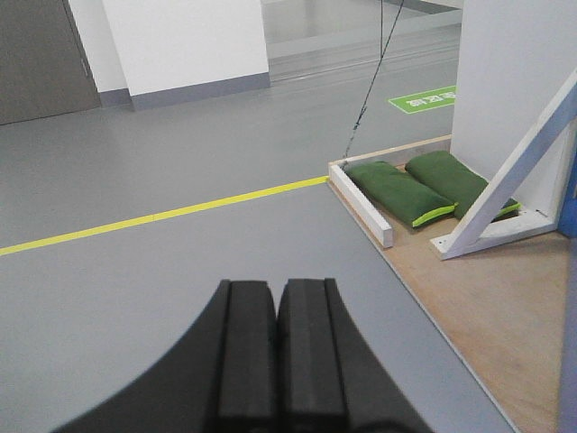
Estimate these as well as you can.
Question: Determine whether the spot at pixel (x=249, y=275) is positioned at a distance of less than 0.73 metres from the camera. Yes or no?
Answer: no

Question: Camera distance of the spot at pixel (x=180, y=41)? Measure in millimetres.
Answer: That's 2887 millimetres.

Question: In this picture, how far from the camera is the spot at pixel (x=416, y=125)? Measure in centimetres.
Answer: 233.1 centimetres or so.

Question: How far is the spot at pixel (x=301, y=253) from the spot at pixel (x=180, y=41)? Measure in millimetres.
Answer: Best guess: 1935 millimetres.

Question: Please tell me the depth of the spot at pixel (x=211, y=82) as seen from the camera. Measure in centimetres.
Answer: Roughly 305.8 centimetres from the viewpoint.

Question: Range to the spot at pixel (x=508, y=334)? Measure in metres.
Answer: About 1.138 metres.

